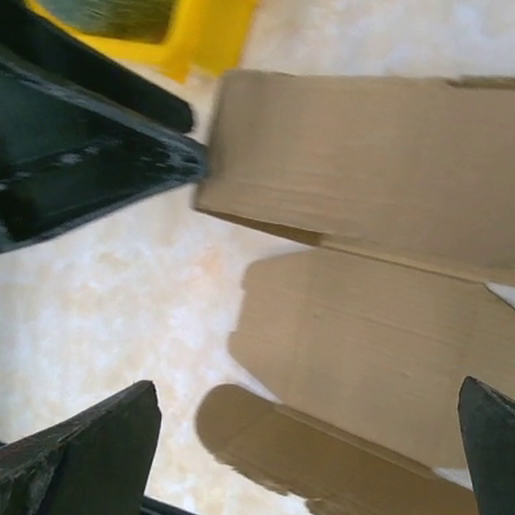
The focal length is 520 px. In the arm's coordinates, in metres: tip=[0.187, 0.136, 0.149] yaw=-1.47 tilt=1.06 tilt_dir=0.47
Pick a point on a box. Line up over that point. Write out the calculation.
Box: at (431, 188)
Going straight down, the gripper lands at: (459, 377)
Error right in the image ≈ 0.025 m (measured parallel to the ground, though from here the point appears left of the landing spot)
Error up in the image ≈ 0.063 m
Image right, in the arm's axes = (cos(yaw), sin(yaw)) = (cos(-1.47), sin(-1.47)) = (0.101, -0.995)
Image up, in the arm's axes = (-sin(yaw), cos(yaw)) = (0.995, 0.101)
Move = error right · image right + error up · image up = 0.025 · (0.101, -0.995) + 0.063 · (0.995, 0.101) = (0.065, -0.019) m
Target = tip + move = (0.187, 0.136) + (0.065, -0.019) = (0.252, 0.117) m
Length of the move = √(0.065² + (-0.019)²) = 0.068 m
Already lined up (within 0.02 m)? 0.068 ≥ 0.02, so no
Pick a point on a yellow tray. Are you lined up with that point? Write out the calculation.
Yellow tray: at (208, 27)
Going straight down, the gripper lands at: (459, 377)
Error right in the image ≈ -0.137 m
Error up in the image ≈ 0.209 m
Image right, in the arm's axes = (cos(yaw), sin(yaw)) = (cos(-1.47), sin(-1.47)) = (0.101, -0.995)
Image up, in the arm's axes = (-sin(yaw), cos(yaw)) = (0.995, 0.101)
Move = error right · image right + error up · image up = -0.137 · (0.101, -0.995) + 0.209 · (0.995, 0.101) = (0.194, 0.157) m
Target = tip + move = (0.187, 0.136) + (0.194, 0.157) = (0.381, 0.293) m
Length of the move = √(0.194² + 0.157²) = 0.250 m
Lined up (within 0.02 m)? 0.250 ≥ 0.02, so no
